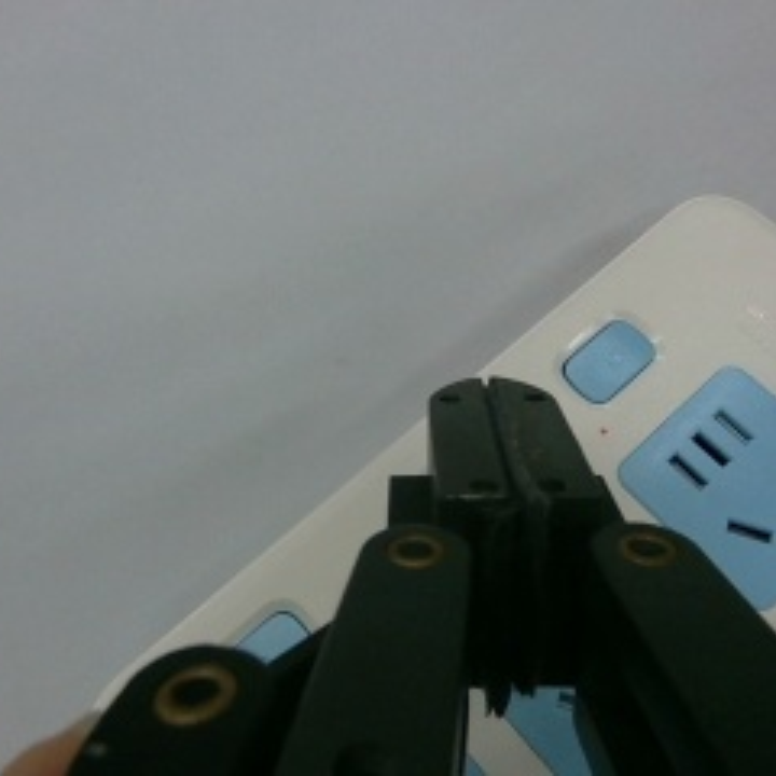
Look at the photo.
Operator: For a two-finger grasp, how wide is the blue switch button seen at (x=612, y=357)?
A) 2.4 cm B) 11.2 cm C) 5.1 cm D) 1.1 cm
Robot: D
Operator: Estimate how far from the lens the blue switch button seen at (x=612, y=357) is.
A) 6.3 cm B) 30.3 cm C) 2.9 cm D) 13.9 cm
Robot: D
